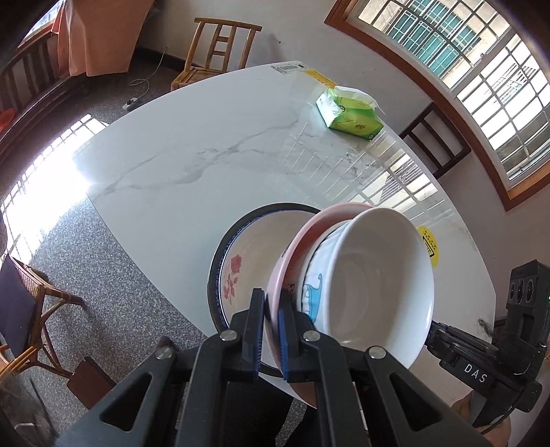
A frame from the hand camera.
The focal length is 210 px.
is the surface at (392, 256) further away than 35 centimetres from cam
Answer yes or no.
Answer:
no
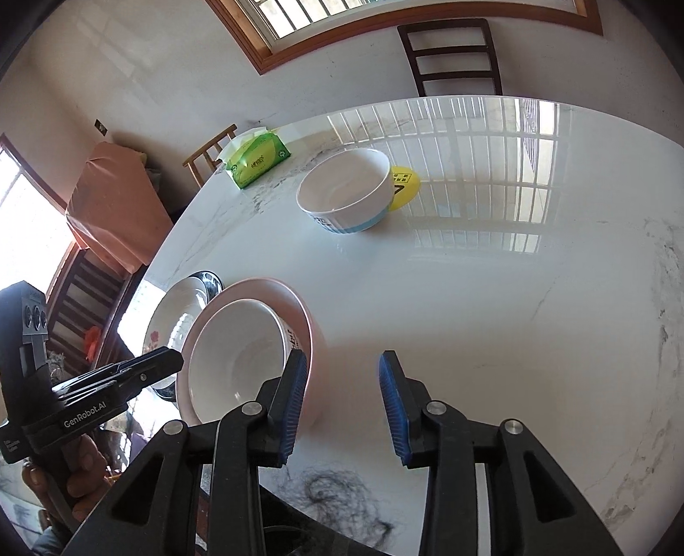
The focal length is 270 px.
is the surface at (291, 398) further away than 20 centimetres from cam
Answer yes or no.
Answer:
no
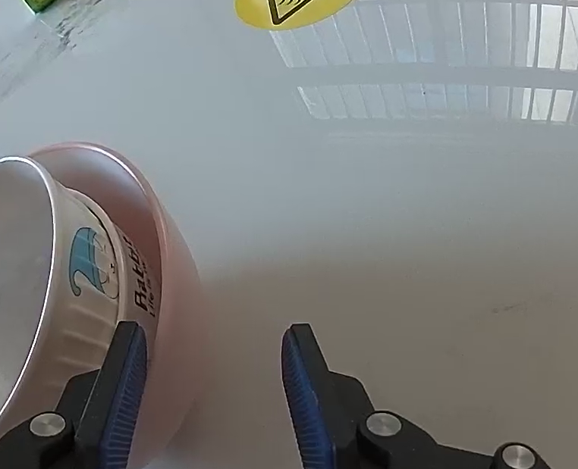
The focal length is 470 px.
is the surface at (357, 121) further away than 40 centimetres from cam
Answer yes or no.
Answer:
no
